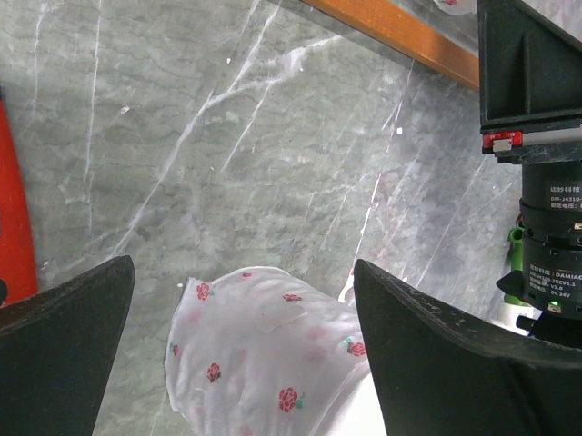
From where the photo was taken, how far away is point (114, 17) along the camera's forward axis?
16.5 cm

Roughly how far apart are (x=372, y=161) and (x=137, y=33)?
0.192 metres

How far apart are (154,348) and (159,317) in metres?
0.019

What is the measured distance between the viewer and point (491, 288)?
52.9 cm

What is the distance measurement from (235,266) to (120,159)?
0.097m

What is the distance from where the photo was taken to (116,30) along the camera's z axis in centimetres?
16.7

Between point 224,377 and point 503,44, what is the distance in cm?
24.6

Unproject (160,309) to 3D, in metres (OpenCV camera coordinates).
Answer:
(-0.073, 0.051, 0.214)

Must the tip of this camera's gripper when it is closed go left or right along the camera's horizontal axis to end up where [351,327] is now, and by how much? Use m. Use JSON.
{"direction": "right", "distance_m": 0.046}

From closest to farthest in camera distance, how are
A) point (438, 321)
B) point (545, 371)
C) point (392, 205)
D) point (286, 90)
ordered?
point (545, 371) → point (438, 321) → point (286, 90) → point (392, 205)

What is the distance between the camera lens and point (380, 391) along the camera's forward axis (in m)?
0.119

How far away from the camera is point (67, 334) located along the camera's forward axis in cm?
9.3

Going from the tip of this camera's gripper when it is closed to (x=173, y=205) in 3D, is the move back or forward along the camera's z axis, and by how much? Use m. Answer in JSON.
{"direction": "forward", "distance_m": 0.056}

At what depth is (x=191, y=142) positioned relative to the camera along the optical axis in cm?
20.3

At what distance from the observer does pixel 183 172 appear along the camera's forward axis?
0.204m

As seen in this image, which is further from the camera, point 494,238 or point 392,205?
point 494,238

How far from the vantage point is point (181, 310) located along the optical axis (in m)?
0.221

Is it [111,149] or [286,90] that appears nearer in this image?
[111,149]

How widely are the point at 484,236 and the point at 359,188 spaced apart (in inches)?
9.75

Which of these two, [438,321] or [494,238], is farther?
[494,238]

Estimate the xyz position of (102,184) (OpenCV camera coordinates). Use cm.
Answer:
(-8.9, -1.6, 17.8)

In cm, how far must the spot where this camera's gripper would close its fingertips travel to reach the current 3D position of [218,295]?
7.5

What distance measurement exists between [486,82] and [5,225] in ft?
0.872

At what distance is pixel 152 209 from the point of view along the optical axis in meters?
0.197

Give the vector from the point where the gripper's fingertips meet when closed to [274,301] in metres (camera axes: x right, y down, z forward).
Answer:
(0.010, 0.026, 0.060)

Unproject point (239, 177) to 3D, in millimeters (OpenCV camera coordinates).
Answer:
(-30, -24, 228)

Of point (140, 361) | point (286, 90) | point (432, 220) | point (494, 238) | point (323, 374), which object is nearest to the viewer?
point (323, 374)
